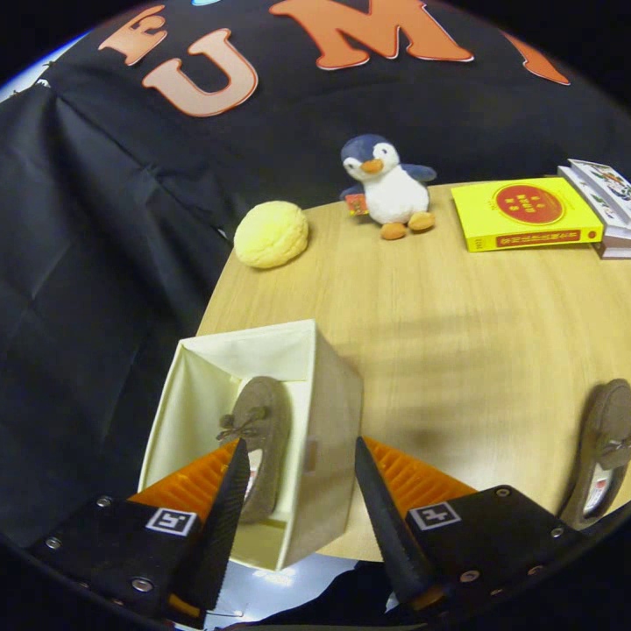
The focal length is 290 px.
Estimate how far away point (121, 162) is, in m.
0.655
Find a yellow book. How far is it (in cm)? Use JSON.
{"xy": [519, 213], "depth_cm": 33.9}
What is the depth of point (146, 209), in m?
0.803
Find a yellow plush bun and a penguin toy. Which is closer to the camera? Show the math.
Yellow plush bun: pixel (270, 239), depth ≈ 53.6 cm
Penguin toy: pixel (390, 187), depth ≈ 43.7 cm
Compare the depths: 43.7 < 53.6
Answer: penguin toy
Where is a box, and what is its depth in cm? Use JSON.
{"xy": [285, 351], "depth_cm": 31.8}
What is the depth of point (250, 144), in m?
0.638
